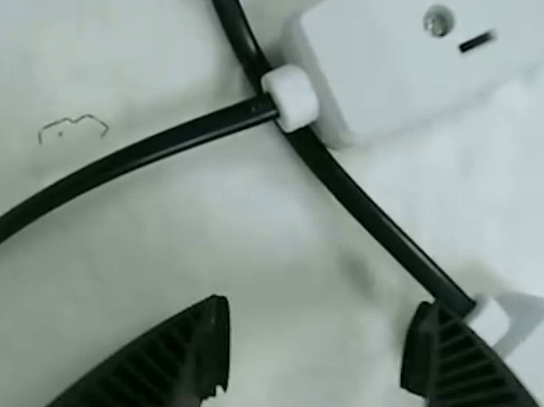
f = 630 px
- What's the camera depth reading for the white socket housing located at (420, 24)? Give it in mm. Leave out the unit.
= 119
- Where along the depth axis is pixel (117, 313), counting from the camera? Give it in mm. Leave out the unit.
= 132
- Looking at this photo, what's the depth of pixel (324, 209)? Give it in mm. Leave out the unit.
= 138
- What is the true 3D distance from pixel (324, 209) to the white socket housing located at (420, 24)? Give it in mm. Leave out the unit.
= 42
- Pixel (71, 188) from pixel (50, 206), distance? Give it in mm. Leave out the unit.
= 5
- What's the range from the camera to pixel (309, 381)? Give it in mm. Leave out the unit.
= 138
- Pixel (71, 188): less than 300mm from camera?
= yes
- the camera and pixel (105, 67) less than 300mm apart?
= yes
